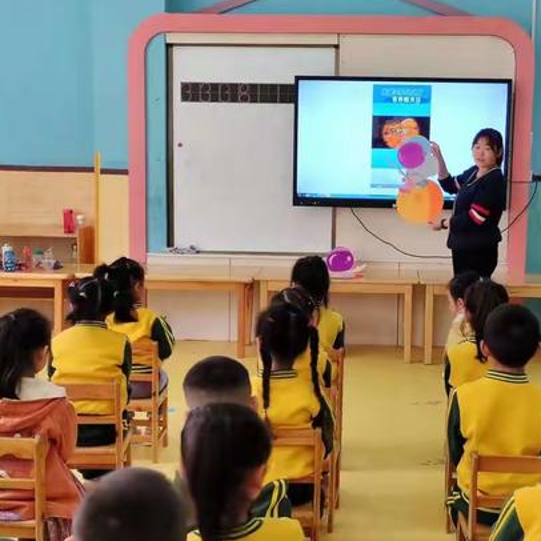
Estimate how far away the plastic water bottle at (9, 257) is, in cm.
603.5
